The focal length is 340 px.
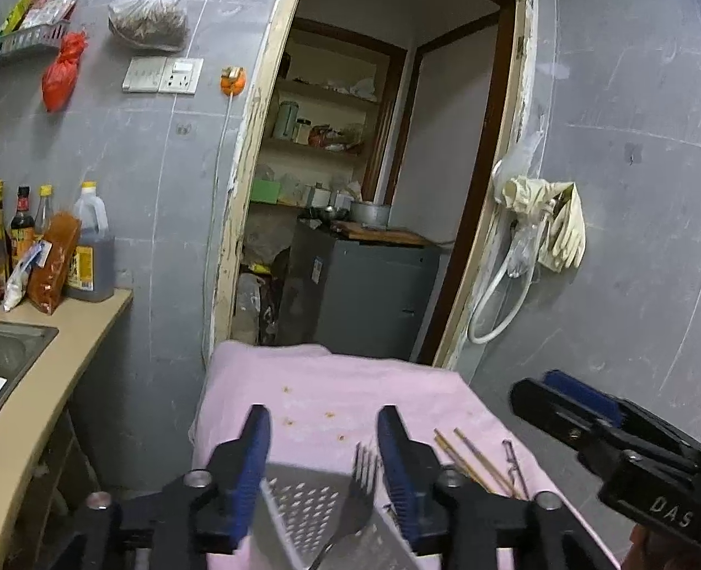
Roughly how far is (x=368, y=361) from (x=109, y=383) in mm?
691

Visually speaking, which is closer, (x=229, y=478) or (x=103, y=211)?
(x=229, y=478)

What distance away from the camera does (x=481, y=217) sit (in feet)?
3.224

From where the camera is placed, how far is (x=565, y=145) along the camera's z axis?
825 millimetres

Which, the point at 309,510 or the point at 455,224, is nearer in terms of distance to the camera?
the point at 309,510

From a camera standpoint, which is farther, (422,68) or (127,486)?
(422,68)

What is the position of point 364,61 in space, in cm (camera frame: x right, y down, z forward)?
(12.0, -149.9, 191.1)

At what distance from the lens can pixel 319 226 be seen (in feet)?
4.718

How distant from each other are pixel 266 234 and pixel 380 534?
2.026 meters

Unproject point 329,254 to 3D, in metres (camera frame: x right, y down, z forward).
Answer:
(-0.075, -0.113, 1.232)

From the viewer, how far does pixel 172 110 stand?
1.943 feet

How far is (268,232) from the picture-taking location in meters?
2.068

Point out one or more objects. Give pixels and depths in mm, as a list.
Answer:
- open doorway [385,192]: 2004 mm
- steel sink [32,333]: 396 mm
- metal fork [357,489]: 192 mm
- white perforated utensil caddy [329,566]: 207 mm
- pink cloth [329,385]: 516 mm

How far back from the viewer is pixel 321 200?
78.65 inches

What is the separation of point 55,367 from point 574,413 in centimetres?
58.8

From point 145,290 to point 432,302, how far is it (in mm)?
1114

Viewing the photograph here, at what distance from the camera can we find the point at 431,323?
3.797 ft

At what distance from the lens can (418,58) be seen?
68.49 inches
